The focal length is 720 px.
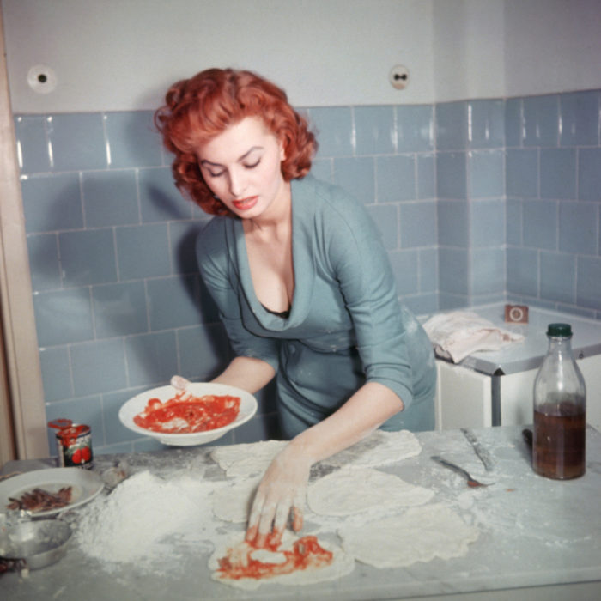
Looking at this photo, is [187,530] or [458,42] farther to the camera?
[458,42]

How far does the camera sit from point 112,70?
2266mm

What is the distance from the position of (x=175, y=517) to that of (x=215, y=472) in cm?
19

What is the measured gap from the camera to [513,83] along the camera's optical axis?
260 centimetres

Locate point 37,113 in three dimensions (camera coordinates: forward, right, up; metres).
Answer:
(2.20, -0.80, 0.57)

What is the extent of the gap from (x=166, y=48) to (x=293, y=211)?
1.04 m

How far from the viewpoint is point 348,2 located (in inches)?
99.9

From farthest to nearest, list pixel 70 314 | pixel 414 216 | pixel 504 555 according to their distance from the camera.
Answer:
pixel 414 216 > pixel 70 314 > pixel 504 555

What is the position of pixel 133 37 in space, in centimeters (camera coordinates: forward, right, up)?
(228, -53, 83)

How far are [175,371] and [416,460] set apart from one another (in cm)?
127

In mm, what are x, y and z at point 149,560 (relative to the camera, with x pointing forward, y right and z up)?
(1116, -233, -401)

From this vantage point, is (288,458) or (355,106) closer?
(288,458)

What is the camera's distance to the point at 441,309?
2873 millimetres

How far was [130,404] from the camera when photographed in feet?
4.84

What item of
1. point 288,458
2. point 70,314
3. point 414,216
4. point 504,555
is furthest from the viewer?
point 414,216

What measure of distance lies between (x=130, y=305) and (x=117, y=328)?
9 centimetres

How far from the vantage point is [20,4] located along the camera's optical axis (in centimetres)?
215

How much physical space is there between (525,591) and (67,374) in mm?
1710

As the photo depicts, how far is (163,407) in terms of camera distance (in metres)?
1.52

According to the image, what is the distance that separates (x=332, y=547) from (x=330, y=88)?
1.83m

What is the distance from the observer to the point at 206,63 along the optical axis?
2.38 m

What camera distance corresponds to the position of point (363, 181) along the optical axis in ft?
8.70

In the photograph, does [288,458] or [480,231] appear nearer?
[288,458]
